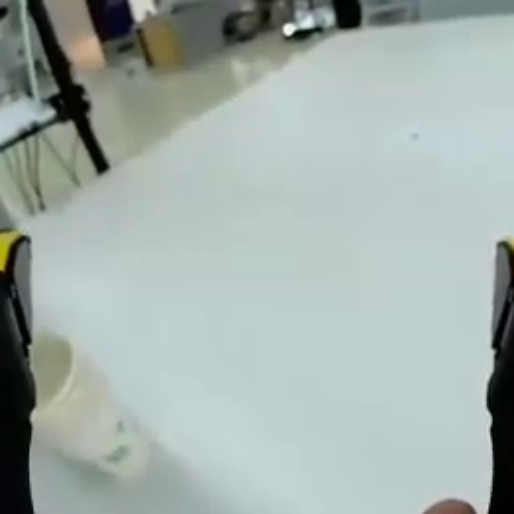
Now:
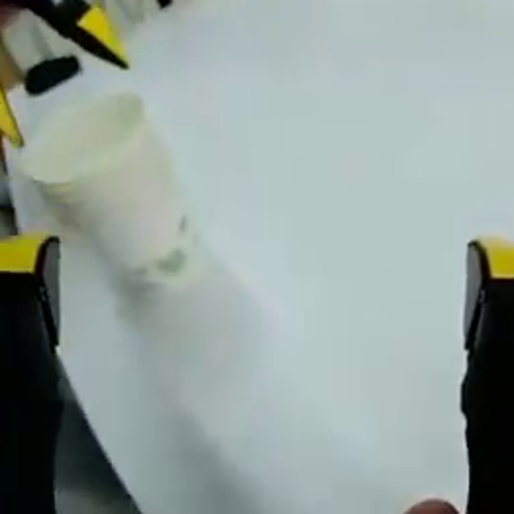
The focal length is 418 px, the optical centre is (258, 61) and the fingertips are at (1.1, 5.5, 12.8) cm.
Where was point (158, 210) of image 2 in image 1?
[99, 424]
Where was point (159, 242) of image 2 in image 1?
[105, 444]
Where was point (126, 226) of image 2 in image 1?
[73, 437]
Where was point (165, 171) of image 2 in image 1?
[103, 393]
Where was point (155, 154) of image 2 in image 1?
[91, 383]
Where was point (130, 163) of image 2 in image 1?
[65, 397]
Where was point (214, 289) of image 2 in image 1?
[166, 477]
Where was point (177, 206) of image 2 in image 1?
[114, 418]
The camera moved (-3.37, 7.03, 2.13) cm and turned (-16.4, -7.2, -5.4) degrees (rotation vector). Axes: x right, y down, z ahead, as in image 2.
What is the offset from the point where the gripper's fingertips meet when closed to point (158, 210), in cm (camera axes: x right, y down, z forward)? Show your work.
Match in image 1: (99, 424)
Lens distortion: too large to triangulate
Depth ~ 19.5 cm
Right of the camera ~ -5.0 cm
Down from the camera ~ 7.4 cm
From the fingertips = (right, down, depth) - fingertips = (-5.0, 7.4, 19.5) - (1.1, 5.5, 12.8) = (-6.1, 1.9, 6.7) cm
Between the fingers? no
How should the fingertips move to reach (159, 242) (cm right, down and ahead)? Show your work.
Match in image 1: (105, 444)
Lens distortion: too large to triangulate
Depth ~ 20.0 cm
Right of the camera ~ -5.2 cm
Down from the camera ~ 9.5 cm
From the fingertips = (right, down, depth) - fingertips = (-5.2, 9.5, 20.0) - (1.1, 5.5, 12.8) = (-6.3, 4.0, 7.2) cm
Between the fingers? no
